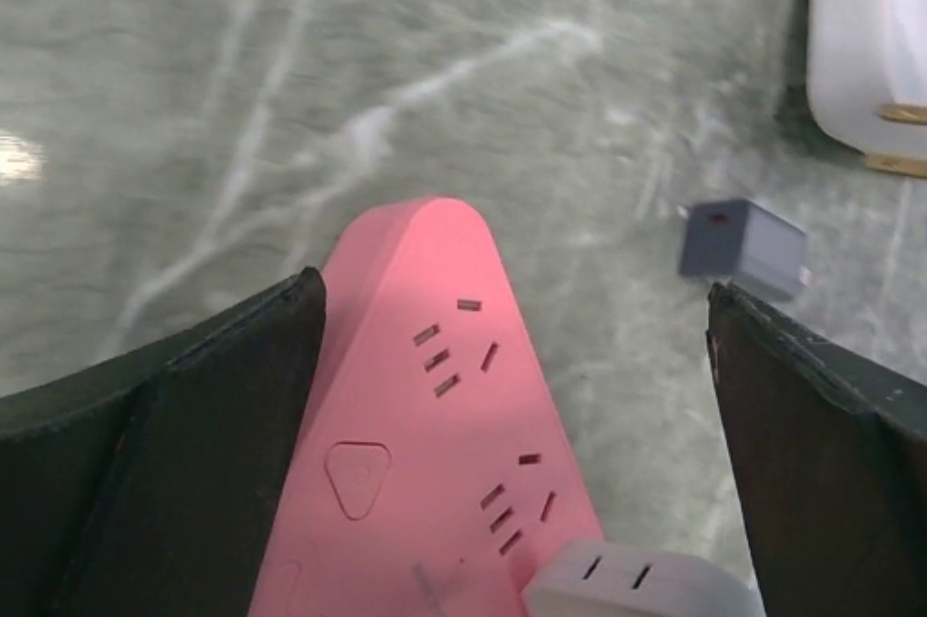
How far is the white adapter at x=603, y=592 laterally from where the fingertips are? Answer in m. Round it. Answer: right: 0.02 m
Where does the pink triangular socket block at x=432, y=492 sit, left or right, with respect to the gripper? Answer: left
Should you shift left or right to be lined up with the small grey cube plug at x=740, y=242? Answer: right
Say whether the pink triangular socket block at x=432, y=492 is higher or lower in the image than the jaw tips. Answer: lower
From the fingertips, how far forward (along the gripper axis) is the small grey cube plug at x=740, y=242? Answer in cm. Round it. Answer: 6 cm
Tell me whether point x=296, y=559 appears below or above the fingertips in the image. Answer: below
